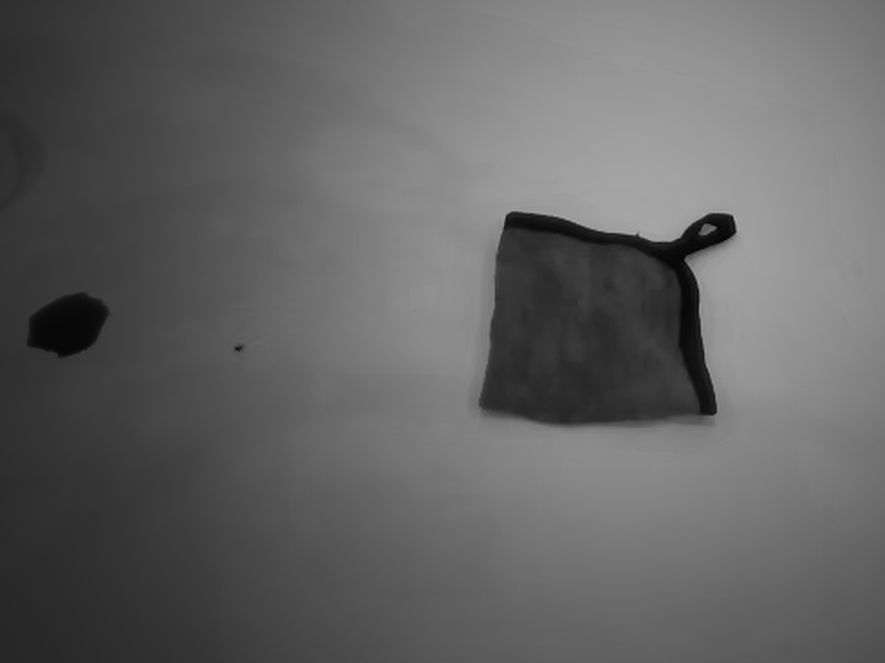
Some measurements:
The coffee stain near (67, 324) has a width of 3.7 cm.
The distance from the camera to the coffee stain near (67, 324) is 57.4 cm.
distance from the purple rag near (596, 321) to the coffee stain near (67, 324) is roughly 27.4 cm
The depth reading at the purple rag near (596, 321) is 56.2 cm.
